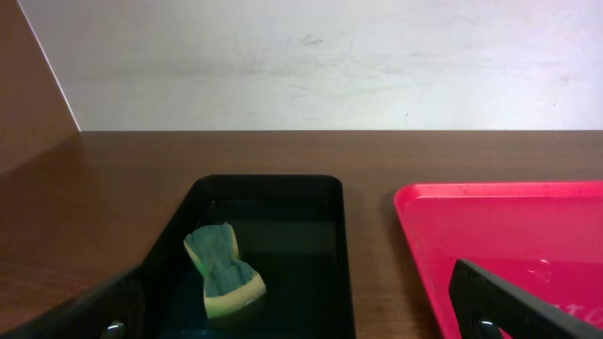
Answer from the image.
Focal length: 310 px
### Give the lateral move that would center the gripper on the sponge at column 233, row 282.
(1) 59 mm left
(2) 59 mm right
1

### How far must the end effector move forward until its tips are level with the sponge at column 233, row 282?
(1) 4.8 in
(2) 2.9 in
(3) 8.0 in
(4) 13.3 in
1

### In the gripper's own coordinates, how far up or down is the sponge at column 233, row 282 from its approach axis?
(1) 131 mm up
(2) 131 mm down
2

